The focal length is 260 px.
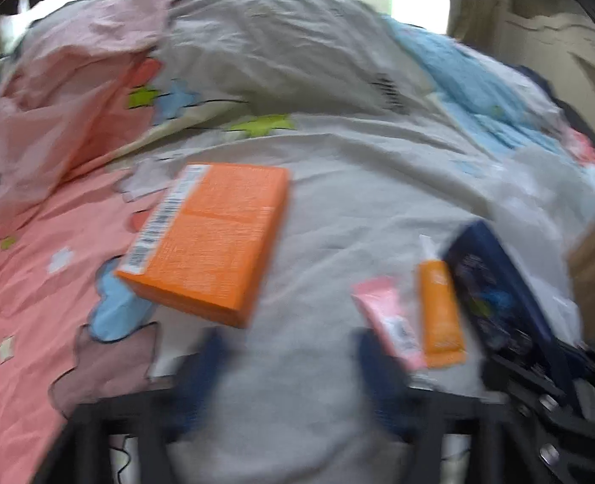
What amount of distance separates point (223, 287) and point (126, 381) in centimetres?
7.6

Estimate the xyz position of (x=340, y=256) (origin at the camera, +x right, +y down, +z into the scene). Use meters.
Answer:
(0.025, 0.008, 0.148)

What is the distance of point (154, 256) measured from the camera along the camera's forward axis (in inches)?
4.80

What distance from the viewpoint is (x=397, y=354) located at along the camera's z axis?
0.111 m

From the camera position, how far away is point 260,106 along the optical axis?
264 millimetres

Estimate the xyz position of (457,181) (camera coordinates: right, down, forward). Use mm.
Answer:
(129, -52, 180)

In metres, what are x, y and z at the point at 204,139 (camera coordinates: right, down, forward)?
(-0.091, -0.104, 0.236)

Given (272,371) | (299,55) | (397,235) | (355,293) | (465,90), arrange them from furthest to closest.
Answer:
(465,90)
(299,55)
(397,235)
(355,293)
(272,371)

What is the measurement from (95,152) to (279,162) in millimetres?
232

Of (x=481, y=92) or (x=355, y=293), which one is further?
(x=481, y=92)

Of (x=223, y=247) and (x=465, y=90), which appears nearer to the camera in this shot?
(x=223, y=247)

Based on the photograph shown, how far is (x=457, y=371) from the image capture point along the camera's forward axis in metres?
0.101

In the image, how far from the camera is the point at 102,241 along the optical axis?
0.161m

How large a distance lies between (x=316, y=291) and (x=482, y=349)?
10.0 cm

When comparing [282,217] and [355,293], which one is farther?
[282,217]

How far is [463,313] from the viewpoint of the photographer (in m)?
0.121

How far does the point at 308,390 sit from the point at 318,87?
277 mm

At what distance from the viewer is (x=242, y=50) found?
230mm

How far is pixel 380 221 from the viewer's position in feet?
0.540

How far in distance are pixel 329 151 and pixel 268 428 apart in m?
0.200

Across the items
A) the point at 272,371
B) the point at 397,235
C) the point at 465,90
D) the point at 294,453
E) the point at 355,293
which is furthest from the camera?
the point at 465,90

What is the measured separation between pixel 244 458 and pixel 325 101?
1.012 feet

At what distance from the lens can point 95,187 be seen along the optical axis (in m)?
0.203
